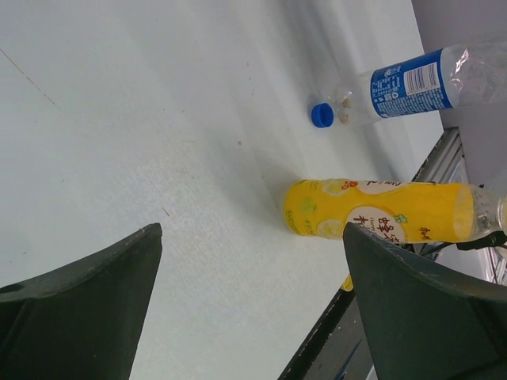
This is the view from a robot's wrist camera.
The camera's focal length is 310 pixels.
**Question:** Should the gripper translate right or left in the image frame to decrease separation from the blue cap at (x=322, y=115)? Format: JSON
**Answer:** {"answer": "right"}

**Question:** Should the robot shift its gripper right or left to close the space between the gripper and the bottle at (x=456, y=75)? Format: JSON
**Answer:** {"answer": "right"}

